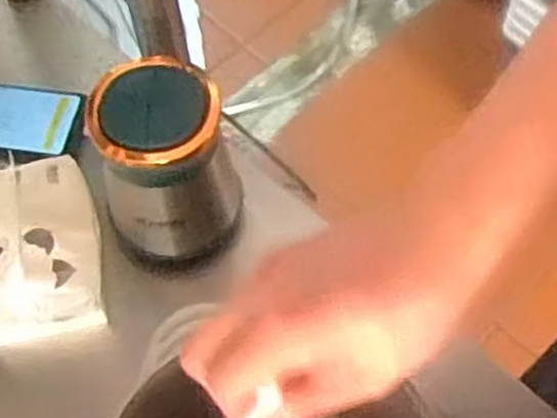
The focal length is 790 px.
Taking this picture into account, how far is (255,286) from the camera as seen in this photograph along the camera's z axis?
34.7cm

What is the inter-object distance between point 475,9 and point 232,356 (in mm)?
1658

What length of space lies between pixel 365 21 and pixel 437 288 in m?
1.52

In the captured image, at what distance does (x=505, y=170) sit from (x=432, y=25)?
155.4cm

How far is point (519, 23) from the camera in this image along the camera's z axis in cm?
137.0

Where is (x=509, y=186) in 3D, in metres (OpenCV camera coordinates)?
(0.097, -0.009, 0.328)

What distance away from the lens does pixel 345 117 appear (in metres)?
1.67

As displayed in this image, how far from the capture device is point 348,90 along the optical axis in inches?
67.11

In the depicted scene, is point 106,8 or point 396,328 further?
point 106,8

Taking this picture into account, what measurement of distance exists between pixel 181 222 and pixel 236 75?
3.993 feet

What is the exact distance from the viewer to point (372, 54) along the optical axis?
1.74m

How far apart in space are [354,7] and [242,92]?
1.170 feet

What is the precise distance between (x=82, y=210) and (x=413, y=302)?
13.12 inches

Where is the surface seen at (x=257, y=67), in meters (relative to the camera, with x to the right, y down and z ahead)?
(-0.047, -0.318, 1.772)

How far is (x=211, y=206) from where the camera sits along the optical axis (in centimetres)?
58.0

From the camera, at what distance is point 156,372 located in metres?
0.44

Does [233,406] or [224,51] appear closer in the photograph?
[233,406]

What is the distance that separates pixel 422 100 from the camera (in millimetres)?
1719

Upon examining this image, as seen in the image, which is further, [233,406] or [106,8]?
[106,8]

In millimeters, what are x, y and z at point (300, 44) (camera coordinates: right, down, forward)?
(49, -361, 1734)

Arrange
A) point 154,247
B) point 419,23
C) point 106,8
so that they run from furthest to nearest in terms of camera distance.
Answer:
point 419,23
point 106,8
point 154,247

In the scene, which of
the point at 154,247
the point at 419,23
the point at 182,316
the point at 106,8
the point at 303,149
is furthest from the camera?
the point at 419,23

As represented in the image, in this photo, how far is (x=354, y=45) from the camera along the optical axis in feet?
5.73
